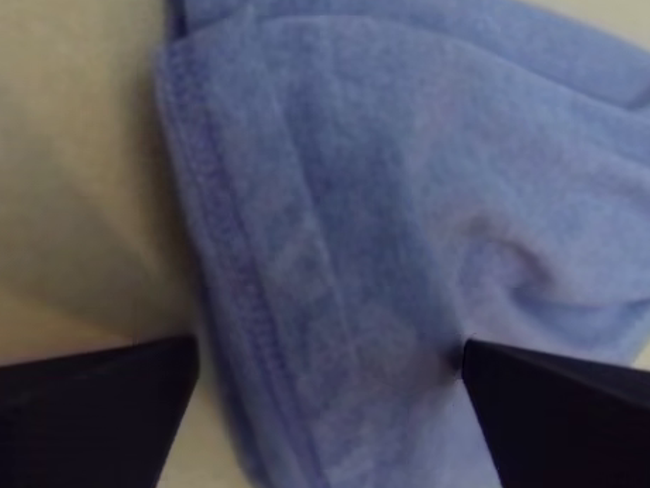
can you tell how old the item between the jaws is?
Can't tell its age from a photo.
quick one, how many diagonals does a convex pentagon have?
A convex pentagon has five diagonals.
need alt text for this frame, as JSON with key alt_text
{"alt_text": "Close-up of folded blue-purple fabric on a beige surface, with two dark gripper jaws at the bottom."}
Please tell me whether the cloth at 363,148 or the surface at 515,474 is farther from the camera. Tell me briefly.
The cloth at 363,148, I'd say.
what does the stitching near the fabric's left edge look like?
A darker, bluish-purple band of stitching runs along the edge.
